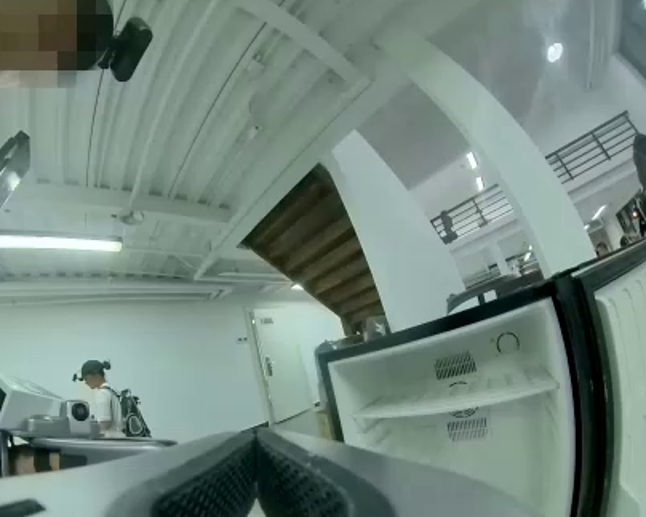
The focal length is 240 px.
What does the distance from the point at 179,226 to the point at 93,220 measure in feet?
2.759

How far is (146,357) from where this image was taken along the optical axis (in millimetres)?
2245

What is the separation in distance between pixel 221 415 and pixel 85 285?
8.109ft

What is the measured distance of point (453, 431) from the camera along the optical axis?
1.511ft

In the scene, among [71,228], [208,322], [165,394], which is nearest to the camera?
[71,228]

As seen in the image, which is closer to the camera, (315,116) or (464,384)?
(464,384)

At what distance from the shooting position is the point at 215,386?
2744 mm

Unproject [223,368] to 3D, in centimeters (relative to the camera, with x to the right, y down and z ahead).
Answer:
(-138.1, 155.1, 296.1)

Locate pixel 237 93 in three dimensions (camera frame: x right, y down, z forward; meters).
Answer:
(-0.500, -1.132, 1.465)

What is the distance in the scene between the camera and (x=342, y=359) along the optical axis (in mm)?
443

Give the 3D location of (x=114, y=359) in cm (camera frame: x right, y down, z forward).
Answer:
(-239.0, 109.2, 194.5)

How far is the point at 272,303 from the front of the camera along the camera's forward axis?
166.46 inches

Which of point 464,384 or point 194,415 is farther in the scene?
point 194,415

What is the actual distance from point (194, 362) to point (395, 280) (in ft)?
8.921

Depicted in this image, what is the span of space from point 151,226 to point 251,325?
2.267 m

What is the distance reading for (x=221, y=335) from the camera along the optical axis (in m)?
3.197

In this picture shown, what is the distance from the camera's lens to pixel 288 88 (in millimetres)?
1597

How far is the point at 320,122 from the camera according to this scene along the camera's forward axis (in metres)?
1.661

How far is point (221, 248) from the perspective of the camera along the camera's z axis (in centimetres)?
250.7

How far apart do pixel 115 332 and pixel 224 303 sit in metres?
1.682

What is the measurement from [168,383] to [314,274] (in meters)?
2.319

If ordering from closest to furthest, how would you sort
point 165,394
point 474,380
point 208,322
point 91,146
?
point 474,380 → point 91,146 → point 165,394 → point 208,322
